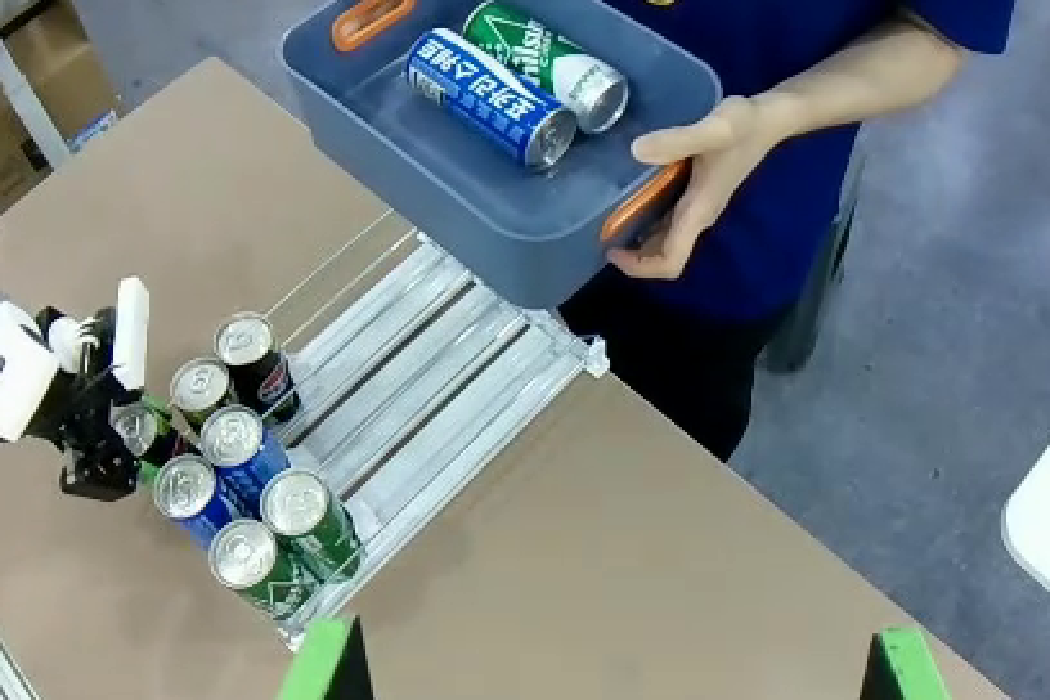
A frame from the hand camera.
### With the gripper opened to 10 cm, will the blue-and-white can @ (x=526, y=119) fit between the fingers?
yes

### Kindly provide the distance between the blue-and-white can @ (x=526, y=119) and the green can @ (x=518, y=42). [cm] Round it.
8 cm

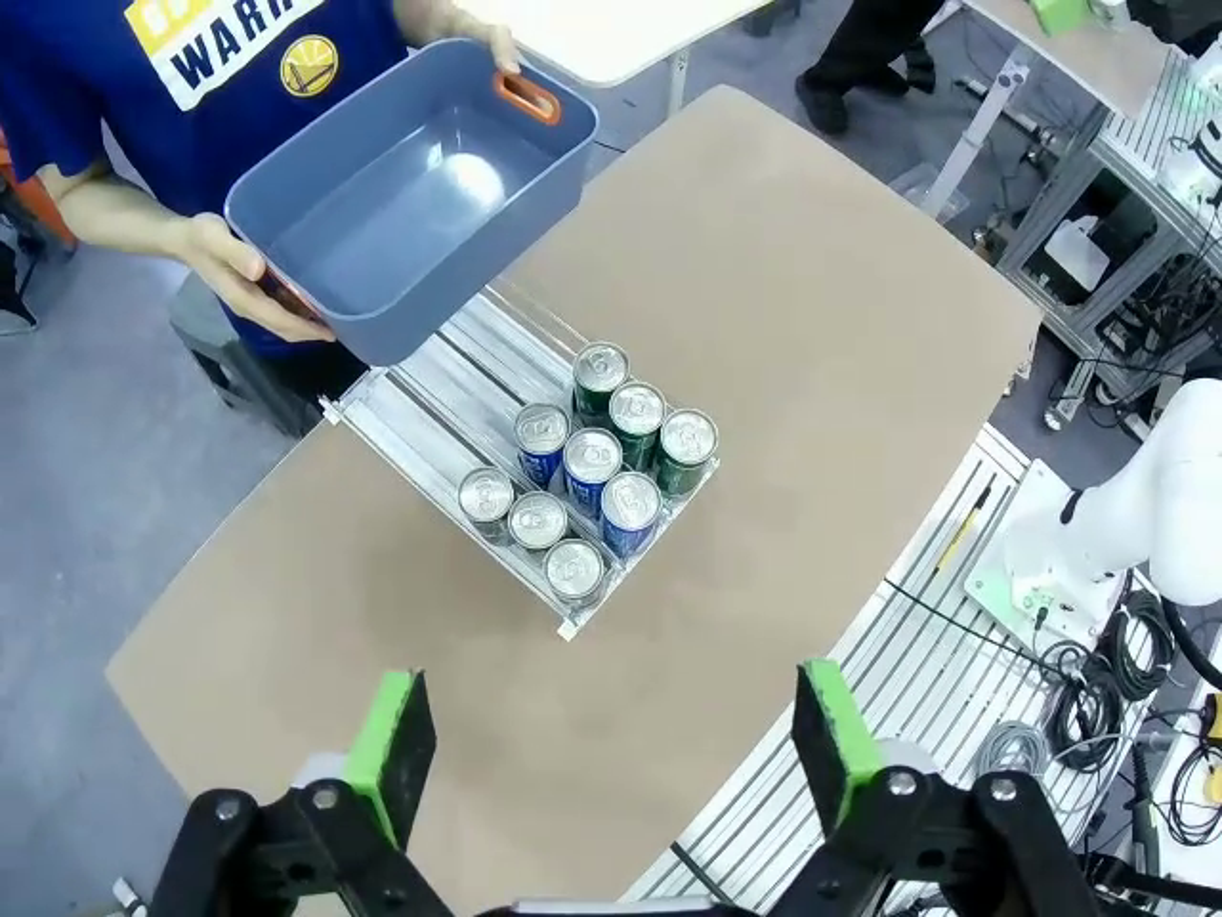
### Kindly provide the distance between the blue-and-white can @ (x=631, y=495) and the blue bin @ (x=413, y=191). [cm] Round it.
34 cm

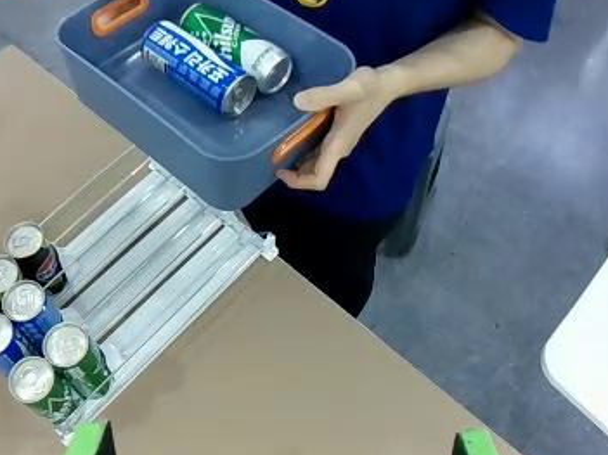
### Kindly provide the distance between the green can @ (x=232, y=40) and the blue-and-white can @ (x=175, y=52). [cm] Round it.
6 cm

